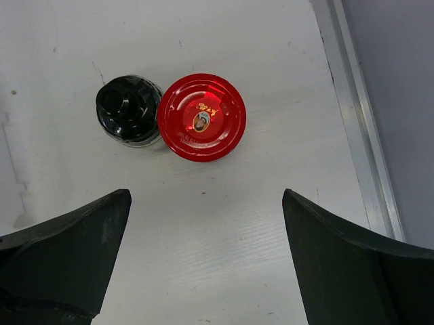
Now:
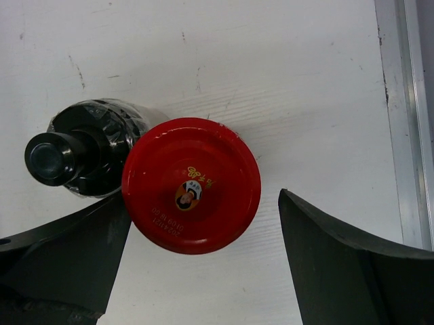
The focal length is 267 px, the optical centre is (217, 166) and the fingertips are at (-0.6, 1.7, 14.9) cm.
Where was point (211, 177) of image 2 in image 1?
[215, 108]
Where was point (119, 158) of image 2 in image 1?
[150, 110]
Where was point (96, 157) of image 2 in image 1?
[136, 108]
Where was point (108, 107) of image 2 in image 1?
[141, 77]
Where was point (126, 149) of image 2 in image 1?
[154, 104]
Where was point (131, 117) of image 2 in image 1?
[155, 85]
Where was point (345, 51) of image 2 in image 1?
[299, 47]
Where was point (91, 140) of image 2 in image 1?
[133, 96]
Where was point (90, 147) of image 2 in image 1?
[133, 99]
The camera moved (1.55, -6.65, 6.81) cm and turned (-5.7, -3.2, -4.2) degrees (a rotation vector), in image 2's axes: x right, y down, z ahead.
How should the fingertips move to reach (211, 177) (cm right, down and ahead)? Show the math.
In image 1: (215, 108)
Lens distortion: small
Corrected for the turn = (215, 108) rotated by (5.7, 3.2, 4.2) degrees = (235, 80)
Parallax in y = 80 - 177 = -97 px
Pixels from centre = 80 - 166 = -86 px
Depth = (focal length * move down - pixels from centre * move ahead) / parallax = (267 * (-6.65) - (-86) * 6.81) / (-97) = (-1775.55 - (-585.66)) / (-97) = -1189.89 / (-97) = 12.3 cm
Right of the camera = (x - centre x) * depth / focal length = (211 - 217) * 12.3 / 267 = -0.3 cm
Down from the camera = (y - centre y) * depth / focal length = (177 - 166) * 12.3 / 267 = 0.5 cm
From the fingertips = (right, down, depth) - fingertips = (-0.3, 0.5, 12.3) - (-0.6, 1.7, 14.9) = (0.3, -1.2, -2.6) cm
Would closing now pinch that exact spot? no
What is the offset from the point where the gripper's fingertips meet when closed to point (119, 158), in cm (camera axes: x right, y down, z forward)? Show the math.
In image 1: (150, 110)
Lens distortion: small
Corrected for the turn = (150, 110) rotated by (5.7, 3.2, 4.2) degrees = (169, 78)
Parallax in y = 78 - 158 = -80 px
Pixels from centre = 78 - 166 = -88 px
Depth = (focal length * move down - pixels from centre * move ahead) / parallax = (267 * (-6.65) - (-88) * 6.81) / (-80) = (-1775.55 - (-599.28)) / (-80) = -1176.27 / (-80) = 14.7 cm
Right of the camera = (x - centre x) * depth / focal length = (119 - 217) * 14.7 / 267 = -5.4 cm
Down from the camera = (y - centre y) * depth / focal length = (158 - 166) * 14.7 / 267 = -0.4 cm
From the fingertips = (right, down, depth) - fingertips = (-5.4, -0.4, 14.7) - (-0.6, 1.7, 14.9) = (-4.8, -2.1, -0.2) cm
Would closing now pinch that exact spot? maybe
